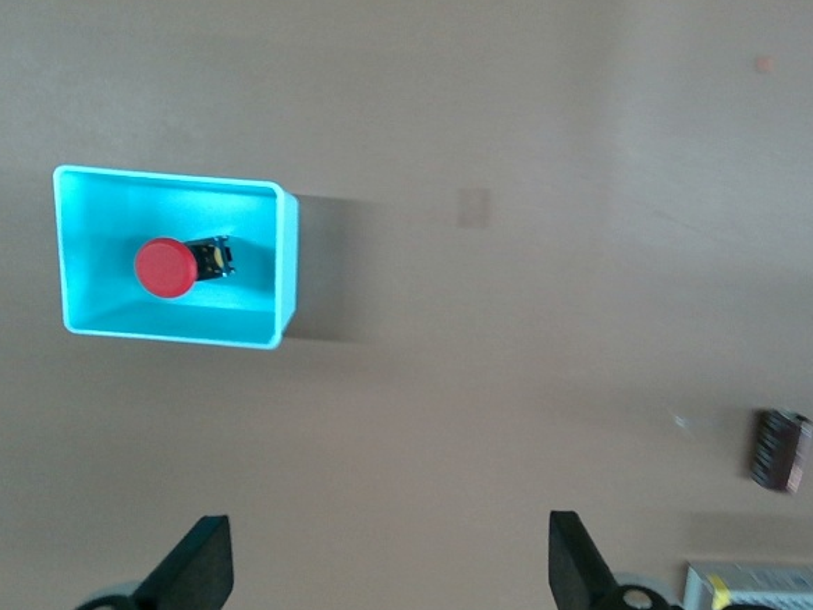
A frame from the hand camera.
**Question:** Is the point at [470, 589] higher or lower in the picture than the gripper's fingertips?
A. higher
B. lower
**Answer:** B. lower

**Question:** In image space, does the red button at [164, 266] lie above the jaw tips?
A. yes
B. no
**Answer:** A. yes

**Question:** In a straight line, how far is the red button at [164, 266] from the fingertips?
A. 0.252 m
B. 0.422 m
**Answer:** A. 0.252 m

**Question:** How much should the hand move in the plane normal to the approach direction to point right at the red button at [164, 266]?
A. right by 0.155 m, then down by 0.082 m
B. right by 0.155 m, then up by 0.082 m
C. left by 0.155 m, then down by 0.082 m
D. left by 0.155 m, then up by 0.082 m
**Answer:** D. left by 0.155 m, then up by 0.082 m

